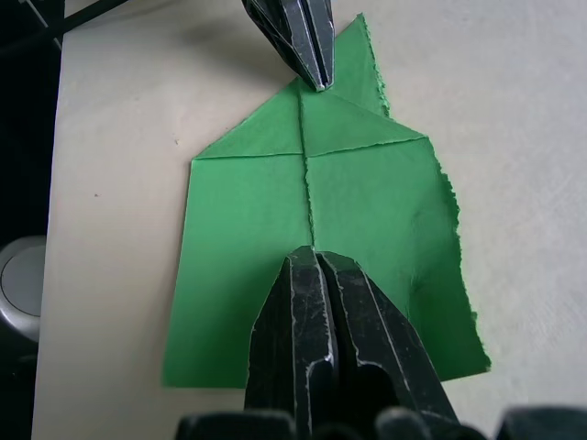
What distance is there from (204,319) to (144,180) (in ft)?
0.20

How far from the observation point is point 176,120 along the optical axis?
145mm

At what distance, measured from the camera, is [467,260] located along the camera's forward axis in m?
0.10

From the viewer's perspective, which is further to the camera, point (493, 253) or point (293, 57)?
point (293, 57)

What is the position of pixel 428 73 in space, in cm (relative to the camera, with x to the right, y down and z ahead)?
(5.2, -5.5, 13.7)

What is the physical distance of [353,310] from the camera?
67 millimetres

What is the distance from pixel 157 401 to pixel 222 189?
2.65 inches

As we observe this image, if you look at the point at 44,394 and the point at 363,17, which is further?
the point at 363,17

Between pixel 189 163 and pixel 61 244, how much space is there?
5.3cm

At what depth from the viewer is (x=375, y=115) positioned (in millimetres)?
129

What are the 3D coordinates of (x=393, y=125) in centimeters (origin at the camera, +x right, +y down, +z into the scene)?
(3.5, -3.3, 12.5)

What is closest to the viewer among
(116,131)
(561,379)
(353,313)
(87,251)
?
(353,313)

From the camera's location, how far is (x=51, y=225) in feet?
0.43

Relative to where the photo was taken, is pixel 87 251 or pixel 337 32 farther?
pixel 337 32

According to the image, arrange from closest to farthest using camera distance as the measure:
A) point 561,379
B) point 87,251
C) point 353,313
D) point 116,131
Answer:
point 353,313 → point 561,379 → point 87,251 → point 116,131

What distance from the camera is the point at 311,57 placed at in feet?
0.43

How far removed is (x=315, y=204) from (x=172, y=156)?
0.06 m

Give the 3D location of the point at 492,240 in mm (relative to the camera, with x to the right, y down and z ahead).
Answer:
(58, 7, 104)

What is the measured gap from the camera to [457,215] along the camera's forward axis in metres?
0.11

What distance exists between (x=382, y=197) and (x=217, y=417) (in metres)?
0.09

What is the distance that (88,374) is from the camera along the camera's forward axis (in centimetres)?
10.4

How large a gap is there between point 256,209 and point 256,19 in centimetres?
7.6

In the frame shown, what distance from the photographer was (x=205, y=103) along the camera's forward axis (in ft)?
0.48
